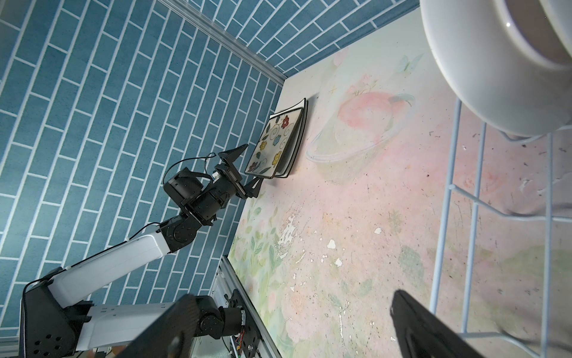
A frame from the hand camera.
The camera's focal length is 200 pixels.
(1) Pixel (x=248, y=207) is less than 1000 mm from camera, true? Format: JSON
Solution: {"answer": true}
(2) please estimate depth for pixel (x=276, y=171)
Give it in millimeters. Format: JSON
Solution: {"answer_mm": 549}
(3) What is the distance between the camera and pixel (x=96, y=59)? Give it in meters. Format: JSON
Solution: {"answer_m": 0.569}
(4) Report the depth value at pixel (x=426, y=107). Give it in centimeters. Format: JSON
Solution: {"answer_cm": 32.4}
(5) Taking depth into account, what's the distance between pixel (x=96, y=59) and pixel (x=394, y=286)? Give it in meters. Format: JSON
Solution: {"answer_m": 0.883}
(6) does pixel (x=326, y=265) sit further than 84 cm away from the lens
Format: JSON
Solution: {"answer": false}
